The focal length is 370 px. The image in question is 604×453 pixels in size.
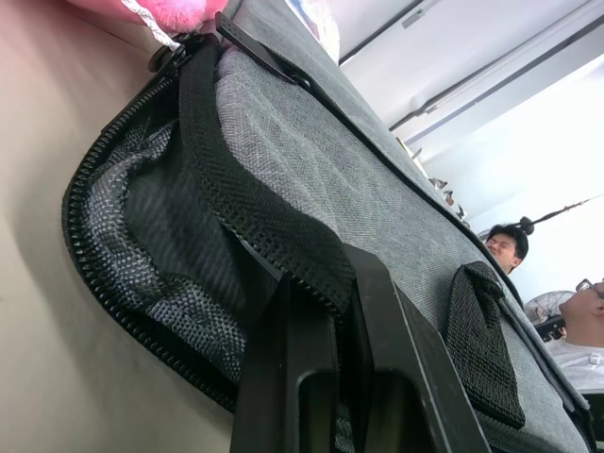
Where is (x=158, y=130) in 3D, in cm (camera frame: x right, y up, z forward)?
(-3.5, 2.4, 9.3)

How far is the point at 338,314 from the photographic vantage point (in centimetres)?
6.4

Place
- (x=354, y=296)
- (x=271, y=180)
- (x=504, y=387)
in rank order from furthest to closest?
(x=504, y=387)
(x=271, y=180)
(x=354, y=296)

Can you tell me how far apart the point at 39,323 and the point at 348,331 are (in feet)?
0.19

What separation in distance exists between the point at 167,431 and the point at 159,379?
11mm

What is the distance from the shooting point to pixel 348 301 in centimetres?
6.6

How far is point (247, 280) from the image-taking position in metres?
0.08

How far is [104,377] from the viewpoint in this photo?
0.236 ft

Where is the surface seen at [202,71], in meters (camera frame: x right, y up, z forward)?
(-0.028, 0.045, 0.107)

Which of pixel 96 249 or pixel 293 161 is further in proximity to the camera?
pixel 293 161

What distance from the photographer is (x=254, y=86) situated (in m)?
0.12

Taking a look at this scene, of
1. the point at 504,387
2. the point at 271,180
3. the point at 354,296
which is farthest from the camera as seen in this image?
the point at 504,387

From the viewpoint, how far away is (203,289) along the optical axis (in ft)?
0.26

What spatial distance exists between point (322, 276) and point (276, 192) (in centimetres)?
2.8

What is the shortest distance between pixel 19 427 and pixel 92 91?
88 millimetres

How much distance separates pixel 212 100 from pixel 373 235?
0.07m

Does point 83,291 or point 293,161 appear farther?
point 293,161

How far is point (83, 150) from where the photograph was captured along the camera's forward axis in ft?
0.32

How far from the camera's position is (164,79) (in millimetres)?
107

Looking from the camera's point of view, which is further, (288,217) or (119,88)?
(119,88)

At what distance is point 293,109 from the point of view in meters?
0.15

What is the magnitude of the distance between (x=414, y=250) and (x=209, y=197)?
0.10 metres

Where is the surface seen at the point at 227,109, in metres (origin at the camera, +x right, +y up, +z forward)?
(-0.019, 0.031, 0.099)
